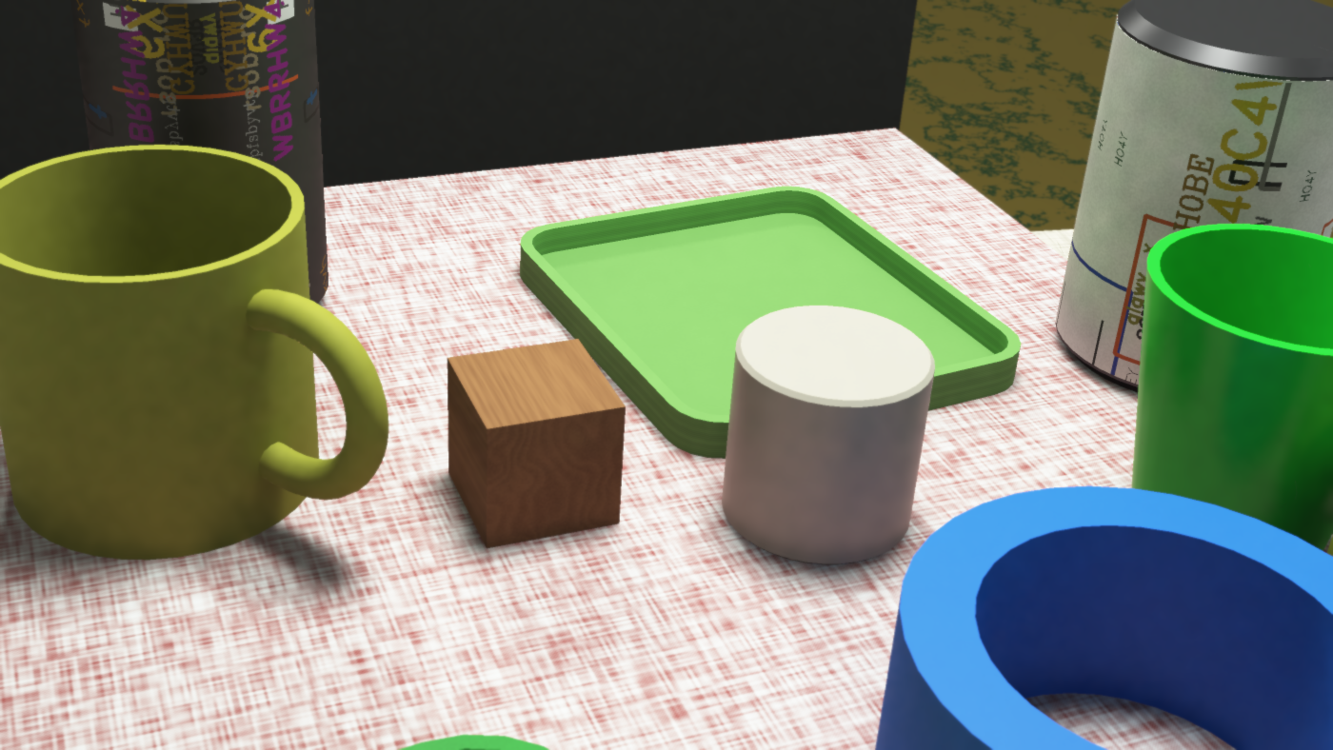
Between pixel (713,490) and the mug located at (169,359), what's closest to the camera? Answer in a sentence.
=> In the depth comparison of pixel (713,490) and the mug located at (169,359), the closer one is the mug located at (169,359).
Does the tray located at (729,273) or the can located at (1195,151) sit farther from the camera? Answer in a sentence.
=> Of the tray located at (729,273) and the can located at (1195,151), the camera is farther from the tray.
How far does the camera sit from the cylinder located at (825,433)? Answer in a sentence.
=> The distance from the camera to the cylinder located at (825,433) is 39.7 cm.
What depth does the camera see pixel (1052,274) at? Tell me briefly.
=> Pixel (1052,274) appears at a camera distance of 57.0 cm.
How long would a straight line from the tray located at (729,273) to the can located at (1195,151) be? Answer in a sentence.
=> A string stretched from the tray located at (729,273) to the can located at (1195,151) would measure 15.9 cm.
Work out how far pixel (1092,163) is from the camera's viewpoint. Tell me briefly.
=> Pixel (1092,163) has a depth from the camera of 49.5 cm.
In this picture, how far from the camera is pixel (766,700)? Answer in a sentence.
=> Seen from the camera, pixel (766,700) lies at a depth of 37.3 cm.
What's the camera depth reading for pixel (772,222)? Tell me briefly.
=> The distance from the camera to pixel (772,222) is 58.7 cm.
